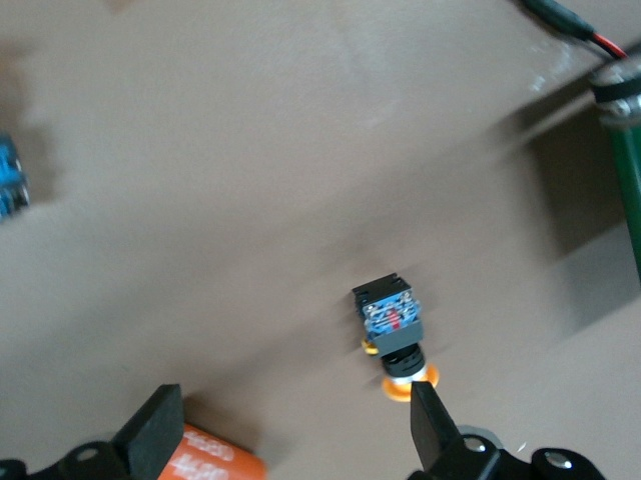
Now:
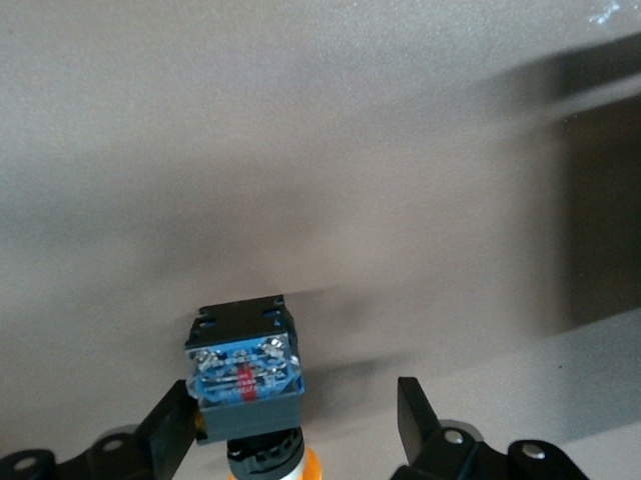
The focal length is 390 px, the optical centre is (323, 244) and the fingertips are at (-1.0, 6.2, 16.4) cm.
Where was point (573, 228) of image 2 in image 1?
[550, 198]
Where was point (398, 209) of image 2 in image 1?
[450, 210]
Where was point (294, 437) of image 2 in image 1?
[419, 348]
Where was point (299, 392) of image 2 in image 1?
[421, 319]
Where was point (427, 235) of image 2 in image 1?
[469, 220]
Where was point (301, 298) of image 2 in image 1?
[407, 271]
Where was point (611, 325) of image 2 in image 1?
[588, 249]
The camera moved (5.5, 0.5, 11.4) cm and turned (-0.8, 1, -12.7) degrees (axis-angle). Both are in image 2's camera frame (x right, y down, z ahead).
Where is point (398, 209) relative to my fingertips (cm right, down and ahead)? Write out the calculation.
Same point in image 1: (450, 210)
Lens distortion: small
With the camera's turn undone = (450, 210) rotated by (0.8, -1, 12.7) degrees = (448, 233)
Shift in x = 448 - 398 = 50 px
Pixels from centre = 448 - 323 = 125 px
Depth = (focal length * move right - pixels from centre * move ahead) / shift = (390 * 5.5 - 125 * 11.4) / 50 = (2145 - 1425) / 50 = 720 / 50 = 14.4 cm
Right of the camera = (x - centre x) * depth / focal length = (398 - 323) * 14.4 / 390 = 2.8 cm
Down from the camera = (y - centre y) * depth / focal length = (209 - 244) * 14.4 / 390 = -1.3 cm
Offset = (right, down, depth) - fingertips = (2.8, -1.3, 14.4) - (-1.0, 6.2, 16.4) = (3.8, -7.5, -2.0) cm
Between the fingers? no
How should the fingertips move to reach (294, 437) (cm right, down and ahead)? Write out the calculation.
Same point in image 1: (419, 348)
Lens distortion: small
With the camera's turn undone = (419, 348) rotated by (0.8, -1, 12.7) degrees = (387, 360)
Shift in x = 387 - 294 = 93 px
Pixels from centre = 387 - 323 = 64 px
Depth = (focal length * move right - pixels from centre * move ahead) / shift = (390 * 5.5 - 64 * 11.4) / 93 = (2145 - 729.6) / 93 = 1415.4 / 93 = 15.2 cm
Right of the camera = (x - centre x) * depth / focal length = (294 - 323) * 15.2 / 390 = -1.1 cm
Down from the camera = (y - centre y) * depth / focal length = (437 - 244) * 15.2 / 390 = 7.5 cm
Offset = (right, down, depth) - fingertips = (-1.1, 7.5, 15.2) - (-1.0, 6.2, 16.4) = (-0.1, 1.3, -1.2) cm
Between the fingers? maybe
